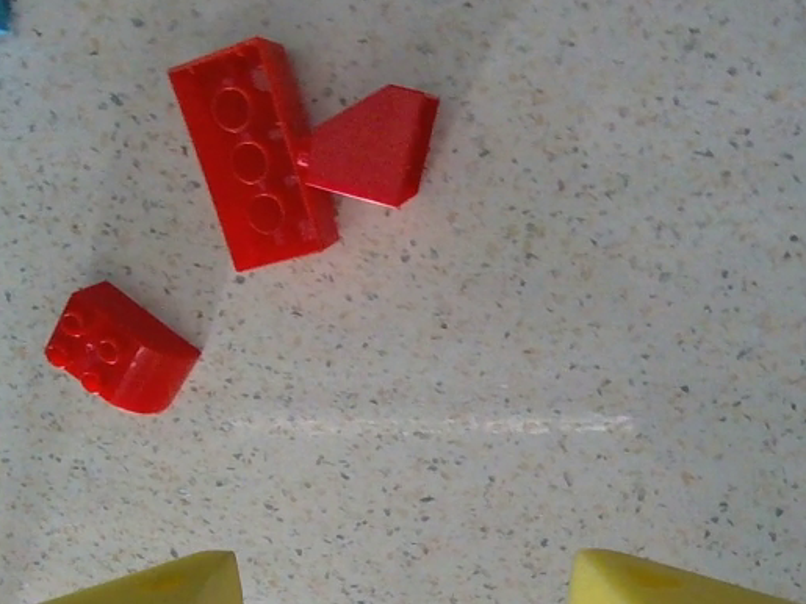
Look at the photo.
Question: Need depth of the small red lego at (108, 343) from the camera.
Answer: roughly 22.0 cm

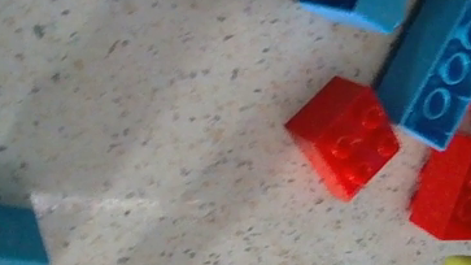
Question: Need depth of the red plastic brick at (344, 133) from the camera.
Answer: roughly 19.2 cm

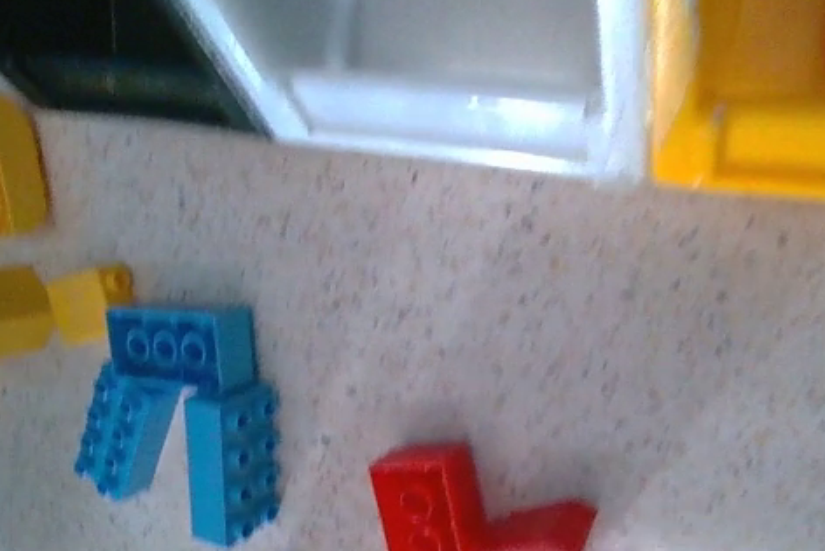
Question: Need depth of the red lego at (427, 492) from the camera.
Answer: roughly 24.1 cm

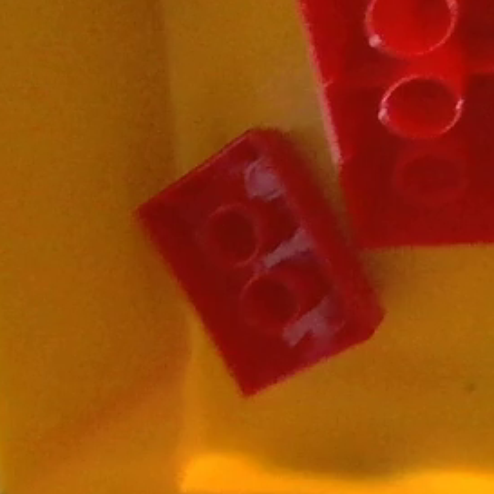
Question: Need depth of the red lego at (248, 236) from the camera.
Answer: roughly 14.9 cm

